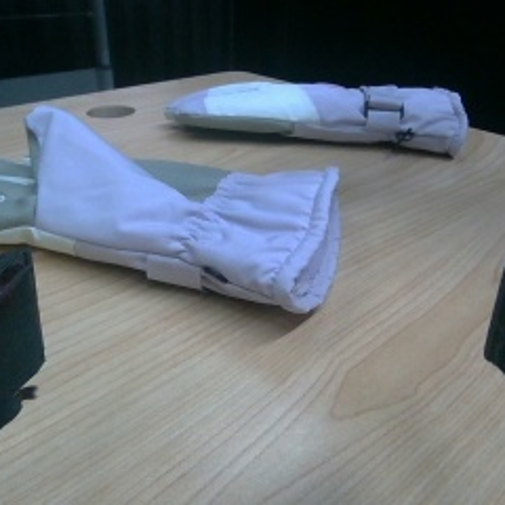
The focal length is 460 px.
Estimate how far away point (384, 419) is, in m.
0.16
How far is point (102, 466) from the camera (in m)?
0.14
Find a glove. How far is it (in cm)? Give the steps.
Location: (415, 118)
Edge pixels: (194, 94), (468, 124)
Span in the image = sqrt((468 - 194)**2 + (124 - 94)**2) = 276 px
Actual span ~ 22.7 cm
Depth = focal length * actual span / span in the image = 460 * 22.7 / 276 = 37.8 cm
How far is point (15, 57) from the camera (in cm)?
140.2
